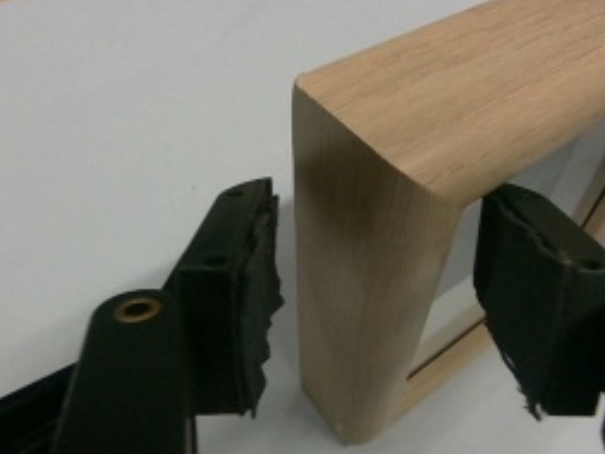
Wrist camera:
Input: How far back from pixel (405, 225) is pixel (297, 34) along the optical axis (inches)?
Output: Approximately 7.9 inches.
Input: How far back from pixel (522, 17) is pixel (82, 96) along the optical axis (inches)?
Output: Approximately 5.8 inches.
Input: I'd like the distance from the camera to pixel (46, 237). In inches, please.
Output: Approximately 8.0 inches.
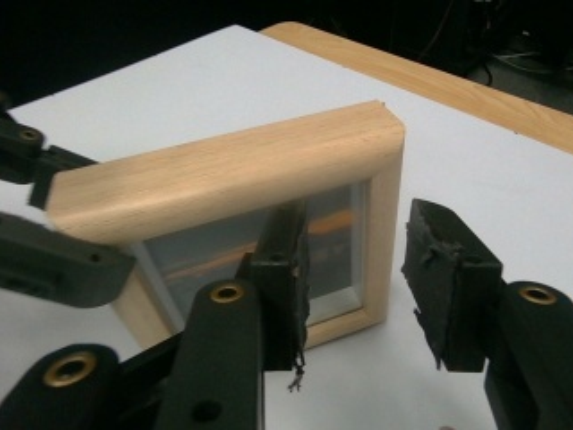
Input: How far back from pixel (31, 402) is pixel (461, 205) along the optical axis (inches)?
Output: Approximately 8.6 inches.
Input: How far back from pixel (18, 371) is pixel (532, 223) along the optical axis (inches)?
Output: Approximately 1.3 inches.
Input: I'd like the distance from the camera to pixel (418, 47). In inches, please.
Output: Approximately 54.5 inches.
